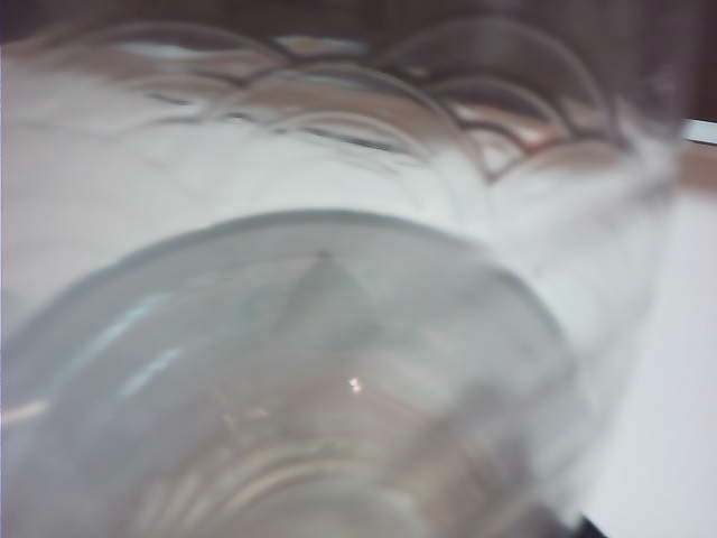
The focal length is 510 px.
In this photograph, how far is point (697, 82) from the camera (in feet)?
1.351

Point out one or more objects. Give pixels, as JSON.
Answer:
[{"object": "bottle", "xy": [313, 369]}]

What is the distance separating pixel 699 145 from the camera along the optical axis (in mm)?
441

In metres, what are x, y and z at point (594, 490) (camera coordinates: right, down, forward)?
(0.081, 0.079, 0.182)

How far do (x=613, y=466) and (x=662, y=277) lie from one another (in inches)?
5.54

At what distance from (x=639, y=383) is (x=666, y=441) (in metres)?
0.030

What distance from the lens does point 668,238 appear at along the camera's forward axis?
1.051 ft

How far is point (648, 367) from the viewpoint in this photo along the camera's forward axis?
231 millimetres

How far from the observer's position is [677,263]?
0.297m

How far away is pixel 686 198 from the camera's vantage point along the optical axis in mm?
362

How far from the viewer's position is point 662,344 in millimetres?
242

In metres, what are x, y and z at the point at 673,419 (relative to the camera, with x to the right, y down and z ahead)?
(0.125, 0.062, 0.207)

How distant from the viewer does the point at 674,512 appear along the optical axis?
6.86 inches
